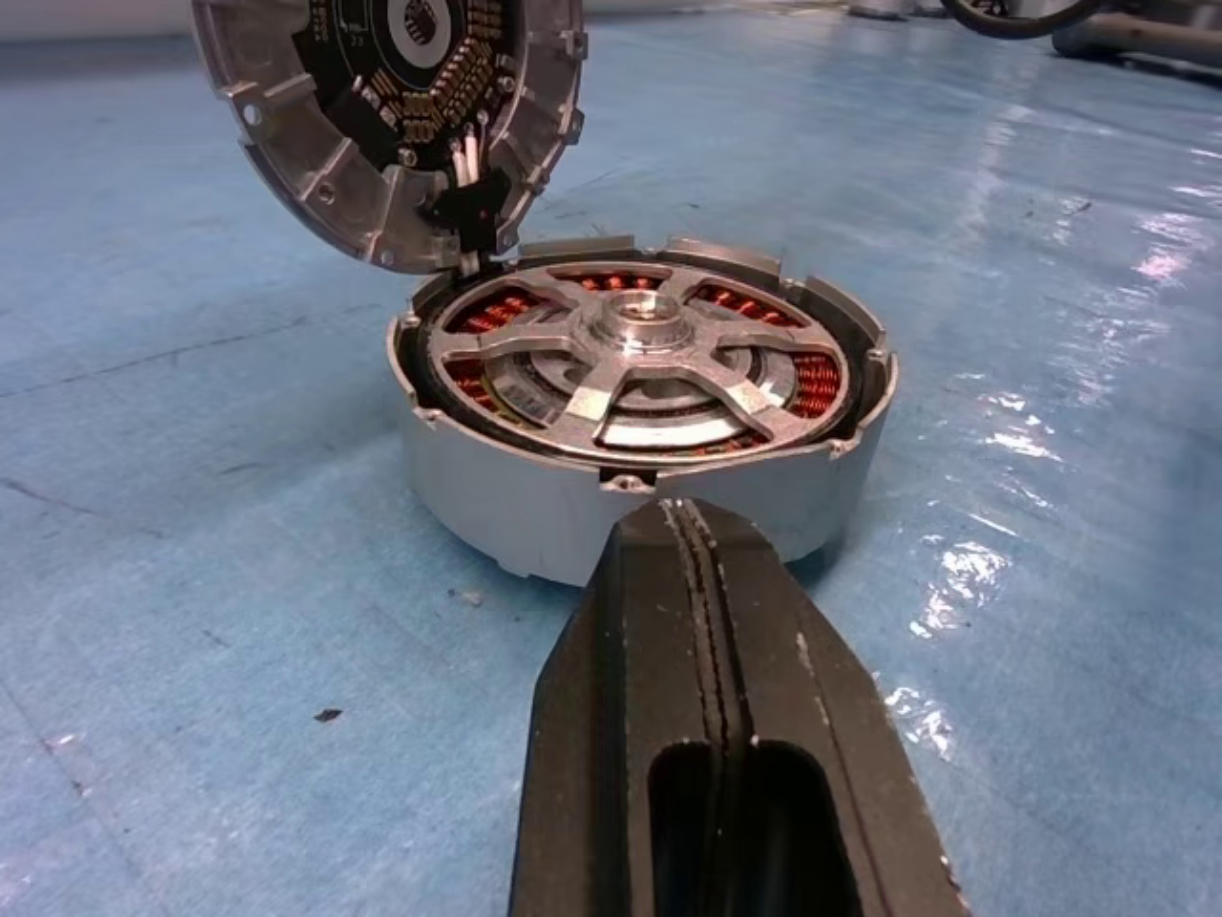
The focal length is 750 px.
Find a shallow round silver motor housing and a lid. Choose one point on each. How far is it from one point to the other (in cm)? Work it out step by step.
Shallow round silver motor housing: at (600, 377), depth ≈ 13.4 cm
Lid: at (371, 104), depth ≈ 14.2 cm
Difference in the image plane ≈ 6.9 cm
Depth difference = 14.2 - 13.4 = 0.8 cm
Straight-line distance = √(difference in the image plane² + depth difference²) = √(6.9² + 0.8²) = 6.9 cm
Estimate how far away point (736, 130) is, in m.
0.391
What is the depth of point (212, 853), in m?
0.094
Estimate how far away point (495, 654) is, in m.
0.122
